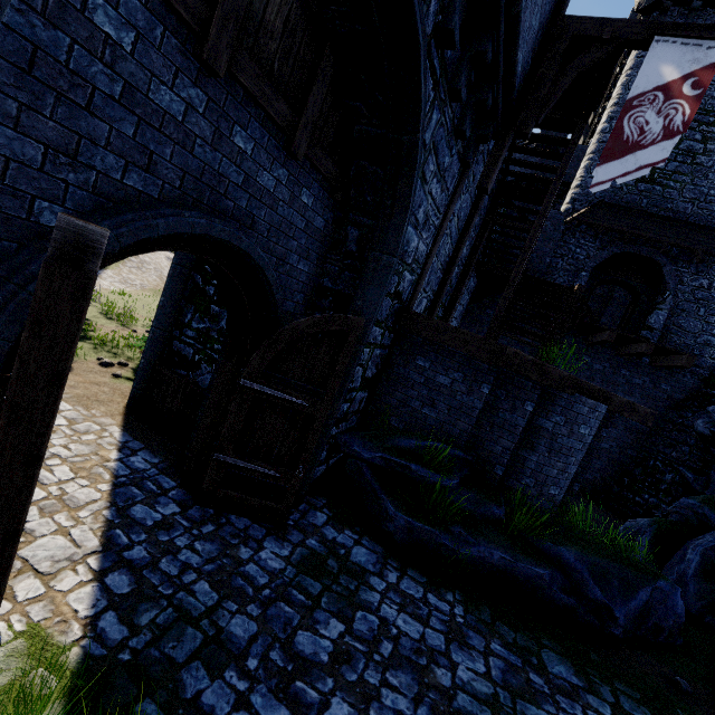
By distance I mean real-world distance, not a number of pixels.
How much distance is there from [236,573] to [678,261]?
18.9 metres

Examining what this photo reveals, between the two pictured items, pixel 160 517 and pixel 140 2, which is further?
pixel 160 517

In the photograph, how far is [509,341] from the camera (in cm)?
1659

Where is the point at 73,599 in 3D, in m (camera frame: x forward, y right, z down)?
(3.49, -2.78, 2.36)

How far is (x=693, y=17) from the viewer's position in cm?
1444

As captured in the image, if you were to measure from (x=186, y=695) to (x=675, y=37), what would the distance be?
37.5ft

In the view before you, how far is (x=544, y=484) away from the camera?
7.80 m

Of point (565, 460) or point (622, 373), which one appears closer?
point (565, 460)

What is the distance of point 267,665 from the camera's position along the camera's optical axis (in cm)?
360

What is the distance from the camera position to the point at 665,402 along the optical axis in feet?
47.6

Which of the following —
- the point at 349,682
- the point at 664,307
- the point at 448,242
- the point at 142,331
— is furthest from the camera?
the point at 664,307

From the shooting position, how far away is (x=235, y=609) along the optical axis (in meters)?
4.04

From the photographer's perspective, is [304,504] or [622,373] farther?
[622,373]

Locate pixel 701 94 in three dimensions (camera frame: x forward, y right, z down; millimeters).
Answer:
(6078, 5841, -4473)

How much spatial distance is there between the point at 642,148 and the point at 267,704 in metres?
9.59

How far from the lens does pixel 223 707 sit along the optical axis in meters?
3.12

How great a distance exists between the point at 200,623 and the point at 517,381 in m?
6.67

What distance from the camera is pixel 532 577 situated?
18.5 ft

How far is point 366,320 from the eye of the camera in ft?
18.7

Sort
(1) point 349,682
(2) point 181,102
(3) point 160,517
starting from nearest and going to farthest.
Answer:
(2) point 181,102 < (1) point 349,682 < (3) point 160,517

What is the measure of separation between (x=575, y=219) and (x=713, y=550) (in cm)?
1245

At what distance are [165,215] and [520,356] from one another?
5.99 metres

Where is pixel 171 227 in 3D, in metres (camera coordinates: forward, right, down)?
(3.12, -1.62, -1.13)
